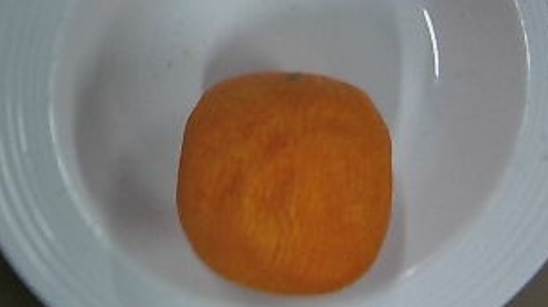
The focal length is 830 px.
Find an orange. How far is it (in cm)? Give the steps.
Position in the image: (286, 153)
Endpoints: (283, 72), (283, 293)
Size in pixels = 293 - 72 = 221 px
True size ≈ 7.5 cm
Distance = focal length * true size / size in pixels = 830 * 7.5 / 221 = 28.2 cm
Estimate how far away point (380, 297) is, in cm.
32.9
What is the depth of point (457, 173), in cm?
32.5
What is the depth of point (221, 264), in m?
0.284
